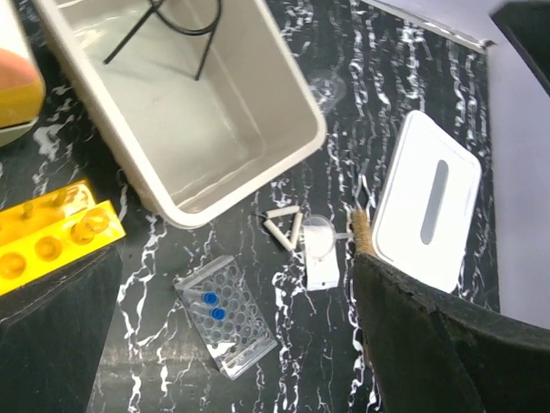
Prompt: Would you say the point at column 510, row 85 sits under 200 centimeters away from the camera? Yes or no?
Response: yes

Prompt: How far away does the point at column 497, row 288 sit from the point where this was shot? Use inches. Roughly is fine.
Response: around 33 inches

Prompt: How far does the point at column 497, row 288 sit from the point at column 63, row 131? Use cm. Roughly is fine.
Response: around 84 centimeters

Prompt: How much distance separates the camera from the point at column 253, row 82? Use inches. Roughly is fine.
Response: around 19 inches

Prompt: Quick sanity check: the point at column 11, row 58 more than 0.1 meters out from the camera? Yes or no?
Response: yes

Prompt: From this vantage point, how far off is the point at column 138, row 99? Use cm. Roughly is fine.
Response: around 48 centimeters

